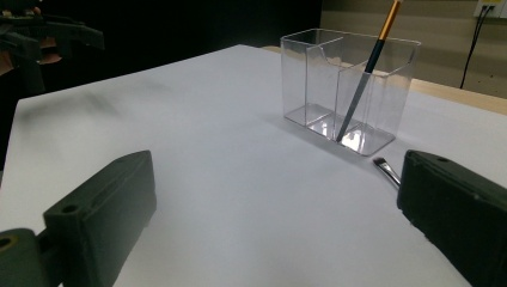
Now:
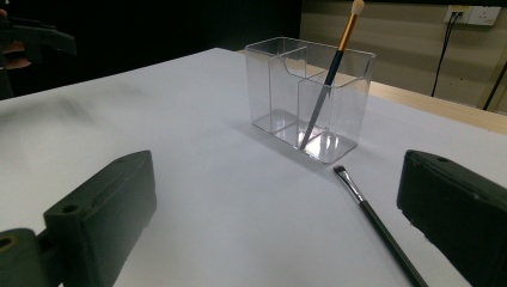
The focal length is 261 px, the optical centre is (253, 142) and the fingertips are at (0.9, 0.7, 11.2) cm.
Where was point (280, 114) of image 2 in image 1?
[312, 107]
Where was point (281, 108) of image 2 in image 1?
[314, 101]
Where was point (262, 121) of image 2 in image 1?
[295, 114]
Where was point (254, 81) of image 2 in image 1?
[288, 73]
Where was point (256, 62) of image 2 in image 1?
[292, 53]
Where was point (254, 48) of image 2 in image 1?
[289, 39]
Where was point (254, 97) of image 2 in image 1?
[287, 89]
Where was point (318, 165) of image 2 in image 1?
[357, 157]
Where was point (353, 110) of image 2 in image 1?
[394, 101]
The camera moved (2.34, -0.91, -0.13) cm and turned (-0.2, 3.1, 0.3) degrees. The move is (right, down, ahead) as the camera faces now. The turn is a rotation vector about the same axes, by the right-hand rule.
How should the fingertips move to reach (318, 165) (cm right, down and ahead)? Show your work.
Match in image 1: (357, 157)
Lens distortion: small
Corrected for the turn = (357, 157) rotated by (0.2, -3.1, -0.3) degrees = (341, 155)
Parallax in x = 341 - 318 = 23 px
Pixels from centre = 341 - 253 = 88 px
Depth = (focal length * move right - pixels from centre * move ahead) / parallax = (261 * 2.34 - 88 * (-0.13)) / 23 = (610.74 - (-11.44)) / 23 = 622.18 / 23 = 27.1 cm
Right of the camera = (x - centre x) * depth / focal length = (318 - 253) * 27.1 / 261 = 6.7 cm
Down from the camera = (y - centre y) * depth / focal length = (165 - 142) * 27.1 / 261 = 2.4 cm
From the fingertips = (right, down, depth) - fingertips = (6.7, 2.4, 27.1) - (0.9, 0.7, 11.2) = (5.8, 1.7, 15.9) cm
Would the fingertips close on that exact spot? no
